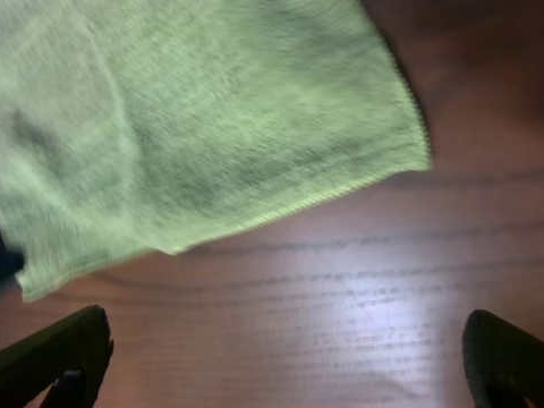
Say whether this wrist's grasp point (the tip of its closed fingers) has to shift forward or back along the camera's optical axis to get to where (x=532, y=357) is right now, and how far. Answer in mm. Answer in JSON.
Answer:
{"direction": "back", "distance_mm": 27}

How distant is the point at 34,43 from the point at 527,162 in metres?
0.302

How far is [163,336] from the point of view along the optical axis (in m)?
0.268

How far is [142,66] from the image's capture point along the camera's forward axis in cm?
21.9

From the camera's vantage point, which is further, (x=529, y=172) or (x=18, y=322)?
(x=18, y=322)

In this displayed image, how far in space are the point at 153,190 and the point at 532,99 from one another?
0.207 meters

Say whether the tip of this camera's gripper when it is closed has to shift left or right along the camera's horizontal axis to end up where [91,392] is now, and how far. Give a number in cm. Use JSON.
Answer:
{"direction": "left", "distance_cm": 4.6}

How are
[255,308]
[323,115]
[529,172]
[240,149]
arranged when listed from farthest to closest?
[255,308] > [240,149] > [323,115] > [529,172]

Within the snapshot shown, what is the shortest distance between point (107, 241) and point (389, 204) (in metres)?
0.200

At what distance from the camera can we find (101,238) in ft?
0.885

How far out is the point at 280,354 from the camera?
0.228 m

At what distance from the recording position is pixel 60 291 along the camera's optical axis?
30.6cm

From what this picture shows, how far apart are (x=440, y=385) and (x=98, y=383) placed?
17.1cm

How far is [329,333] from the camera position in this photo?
21.0 cm

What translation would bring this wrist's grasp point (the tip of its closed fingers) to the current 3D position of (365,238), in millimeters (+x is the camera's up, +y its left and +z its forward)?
(17, -46, 93)

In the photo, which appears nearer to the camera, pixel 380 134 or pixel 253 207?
pixel 380 134

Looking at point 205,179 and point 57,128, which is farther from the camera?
point 57,128

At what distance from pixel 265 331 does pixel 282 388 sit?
40 millimetres

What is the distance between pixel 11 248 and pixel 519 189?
14.58 inches

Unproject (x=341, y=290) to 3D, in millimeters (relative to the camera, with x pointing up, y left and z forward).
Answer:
(-47, -38, 200)

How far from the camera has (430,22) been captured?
0.502ft

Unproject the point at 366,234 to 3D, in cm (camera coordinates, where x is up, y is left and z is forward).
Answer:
(-1.5, -4.8, 18.7)

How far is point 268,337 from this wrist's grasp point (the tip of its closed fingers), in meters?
0.142

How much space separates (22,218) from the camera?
0.303 m

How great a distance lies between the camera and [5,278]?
0.276 metres

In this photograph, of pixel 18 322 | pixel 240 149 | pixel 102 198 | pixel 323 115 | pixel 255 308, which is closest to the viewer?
pixel 323 115

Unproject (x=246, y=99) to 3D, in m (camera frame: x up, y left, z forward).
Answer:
(0.056, 0.013, 0.197)
